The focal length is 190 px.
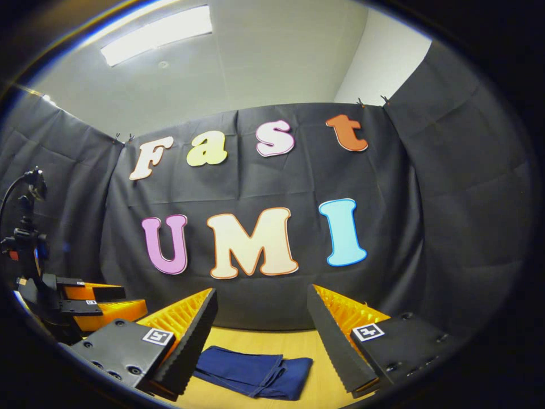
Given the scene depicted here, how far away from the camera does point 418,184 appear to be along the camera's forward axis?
699mm

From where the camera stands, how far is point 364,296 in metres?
0.574

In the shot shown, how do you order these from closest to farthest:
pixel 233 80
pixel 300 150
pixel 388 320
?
pixel 388 320 → pixel 300 150 → pixel 233 80

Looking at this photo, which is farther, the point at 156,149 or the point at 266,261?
the point at 156,149

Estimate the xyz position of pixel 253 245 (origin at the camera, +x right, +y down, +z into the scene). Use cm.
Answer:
(-7.3, 18.0, 68.9)

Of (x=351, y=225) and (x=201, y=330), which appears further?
(x=351, y=225)

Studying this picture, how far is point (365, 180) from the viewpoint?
74.5 centimetres

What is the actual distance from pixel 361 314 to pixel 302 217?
639 millimetres

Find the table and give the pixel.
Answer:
(321, 375)

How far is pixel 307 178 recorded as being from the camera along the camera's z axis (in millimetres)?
796

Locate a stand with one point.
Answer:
[26,227]

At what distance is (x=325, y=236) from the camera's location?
0.676m

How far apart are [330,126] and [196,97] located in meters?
2.054

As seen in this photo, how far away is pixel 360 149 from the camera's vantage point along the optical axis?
0.821 m

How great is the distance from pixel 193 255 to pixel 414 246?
991mm

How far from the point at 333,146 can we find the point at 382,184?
0.329m

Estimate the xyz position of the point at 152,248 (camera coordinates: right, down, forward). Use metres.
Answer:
(-0.581, 0.241, 0.719)

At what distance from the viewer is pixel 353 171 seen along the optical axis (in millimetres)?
777

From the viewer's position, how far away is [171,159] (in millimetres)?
937

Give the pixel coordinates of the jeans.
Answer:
(255, 372)
